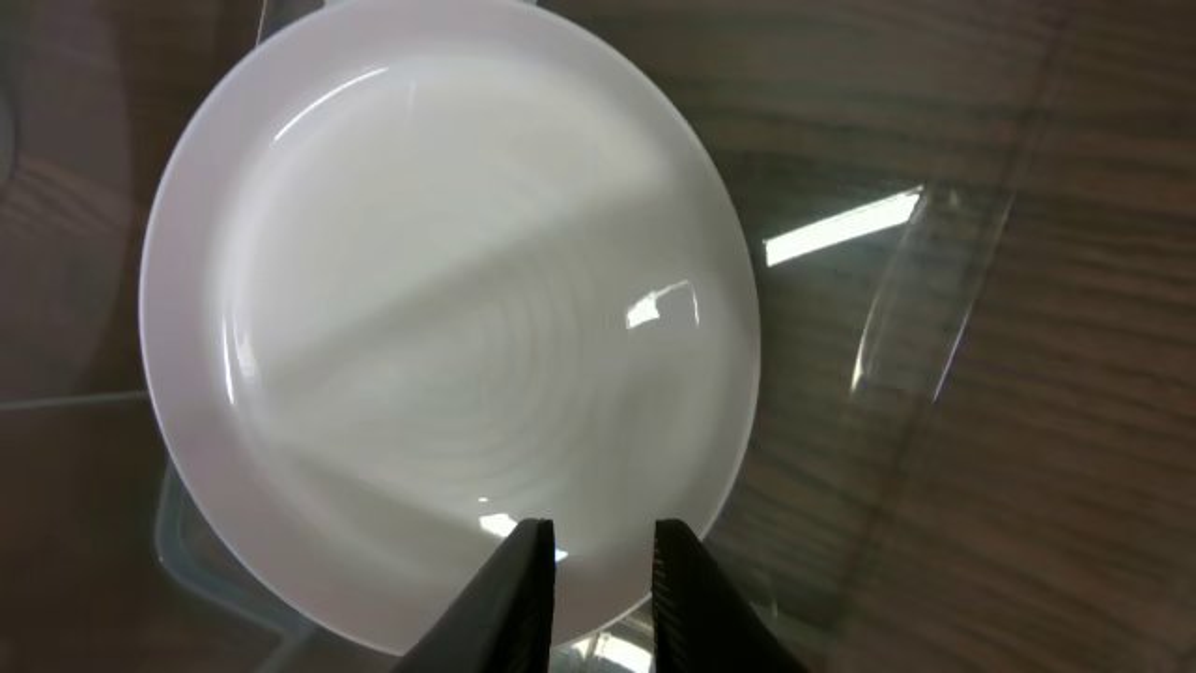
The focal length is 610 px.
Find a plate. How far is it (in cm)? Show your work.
Location: (451, 318)
Endpoints: (141, 327), (757, 327)
Apparent size = 757 − 141 = 616 px
Real size ≈ 19.1 cm
Depth = focal length × real size / apparent size = 610 × 19.1 / 616 = 18.9 cm
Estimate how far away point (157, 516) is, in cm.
23.9
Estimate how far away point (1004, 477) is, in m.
0.171
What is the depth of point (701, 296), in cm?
17.1
